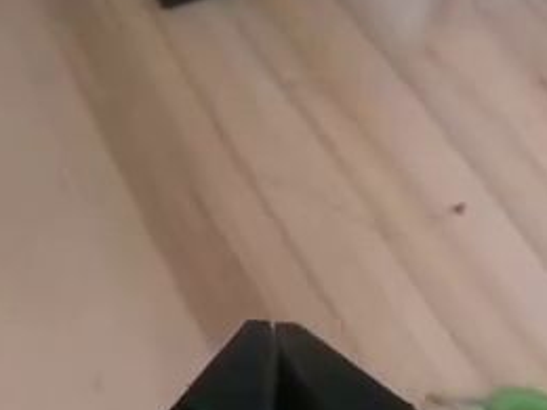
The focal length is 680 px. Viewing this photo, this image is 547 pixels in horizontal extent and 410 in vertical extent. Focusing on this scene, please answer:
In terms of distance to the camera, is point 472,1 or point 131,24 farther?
point 472,1

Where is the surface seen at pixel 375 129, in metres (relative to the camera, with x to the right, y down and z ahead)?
(0.046, -0.034, 0.320)

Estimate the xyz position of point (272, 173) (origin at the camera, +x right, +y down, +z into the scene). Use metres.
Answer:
(-0.001, -0.013, 0.299)

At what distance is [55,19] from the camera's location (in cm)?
32.8

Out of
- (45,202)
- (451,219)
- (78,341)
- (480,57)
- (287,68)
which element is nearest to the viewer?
(78,341)

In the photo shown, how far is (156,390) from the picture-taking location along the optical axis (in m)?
0.242

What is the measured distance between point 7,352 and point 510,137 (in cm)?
24.0

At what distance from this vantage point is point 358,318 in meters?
0.269

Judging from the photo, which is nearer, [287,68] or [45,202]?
[45,202]

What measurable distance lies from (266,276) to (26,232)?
9.8 cm

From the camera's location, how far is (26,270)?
25.9 centimetres

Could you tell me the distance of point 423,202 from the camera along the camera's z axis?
0.992 feet

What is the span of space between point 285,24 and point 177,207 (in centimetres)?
12.0

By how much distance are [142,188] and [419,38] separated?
0.165m

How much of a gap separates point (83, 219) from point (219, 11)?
13.5 centimetres

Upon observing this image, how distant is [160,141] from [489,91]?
6.37 inches

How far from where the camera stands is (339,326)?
266mm

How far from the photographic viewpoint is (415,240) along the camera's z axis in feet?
0.958

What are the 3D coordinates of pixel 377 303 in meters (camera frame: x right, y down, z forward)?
(0.041, 0.039, 0.274)

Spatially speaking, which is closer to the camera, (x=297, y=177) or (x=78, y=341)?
(x=78, y=341)

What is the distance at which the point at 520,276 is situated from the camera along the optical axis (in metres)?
0.290

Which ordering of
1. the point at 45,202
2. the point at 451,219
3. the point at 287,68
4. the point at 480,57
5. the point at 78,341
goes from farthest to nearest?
the point at 480,57, the point at 287,68, the point at 451,219, the point at 45,202, the point at 78,341

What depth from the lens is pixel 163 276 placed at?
0.266 meters
